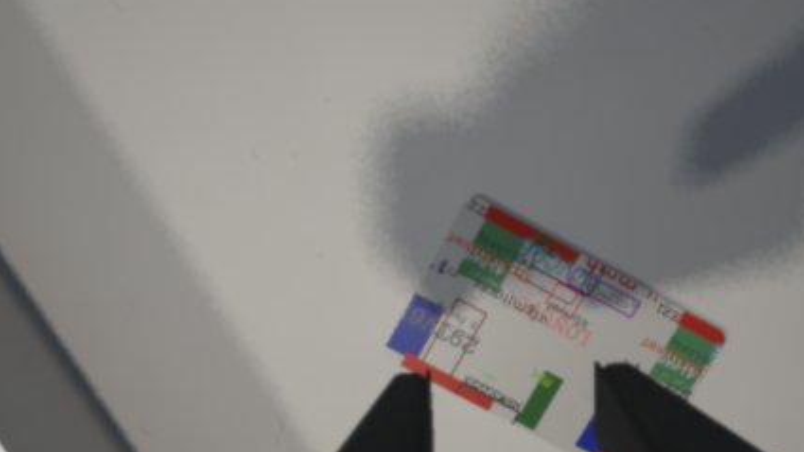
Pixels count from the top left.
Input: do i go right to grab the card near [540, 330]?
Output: Yes.
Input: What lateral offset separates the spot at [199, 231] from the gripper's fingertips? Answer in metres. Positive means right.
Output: -0.083
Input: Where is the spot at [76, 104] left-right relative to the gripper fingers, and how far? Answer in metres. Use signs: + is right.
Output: -0.115
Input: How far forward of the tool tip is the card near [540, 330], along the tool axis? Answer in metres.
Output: 0.044
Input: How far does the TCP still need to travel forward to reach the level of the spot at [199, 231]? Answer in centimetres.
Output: 4.9
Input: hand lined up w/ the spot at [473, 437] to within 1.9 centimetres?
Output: No.
